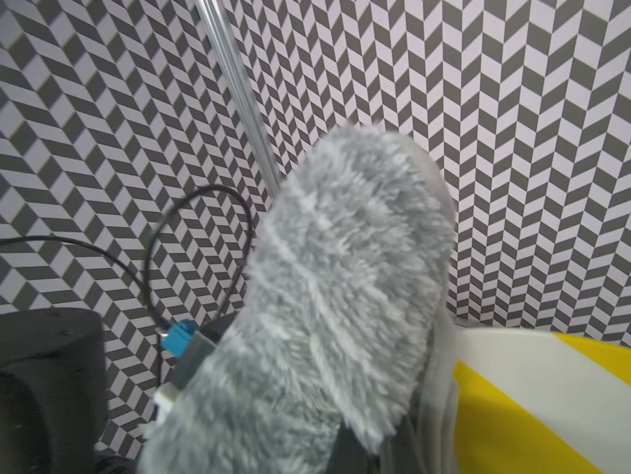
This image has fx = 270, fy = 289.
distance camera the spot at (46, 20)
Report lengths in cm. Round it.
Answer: I'd say 36 cm.
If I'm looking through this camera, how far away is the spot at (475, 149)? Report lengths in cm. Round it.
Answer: The camera is 36 cm from the spot at (475, 149).
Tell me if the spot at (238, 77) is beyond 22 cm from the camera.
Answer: Yes
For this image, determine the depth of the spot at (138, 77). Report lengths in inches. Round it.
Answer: 17 in or so.
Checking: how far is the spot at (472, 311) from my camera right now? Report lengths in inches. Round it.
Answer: Depth: 20 in.
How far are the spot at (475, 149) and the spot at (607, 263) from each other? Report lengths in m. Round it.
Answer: Just about 0.24 m.
